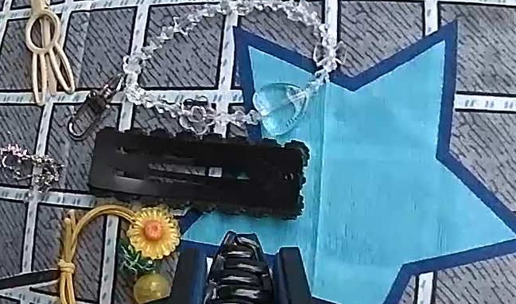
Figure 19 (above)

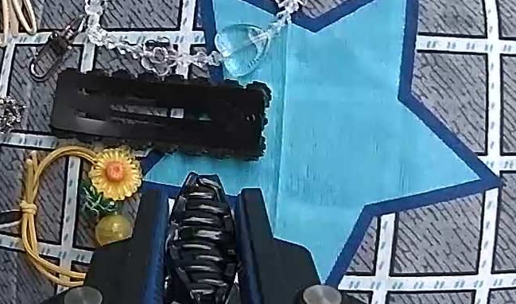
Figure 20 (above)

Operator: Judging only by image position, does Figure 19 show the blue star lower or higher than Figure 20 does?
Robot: lower
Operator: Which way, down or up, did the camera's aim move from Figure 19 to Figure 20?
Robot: down
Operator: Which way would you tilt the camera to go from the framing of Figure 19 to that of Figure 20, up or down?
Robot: down
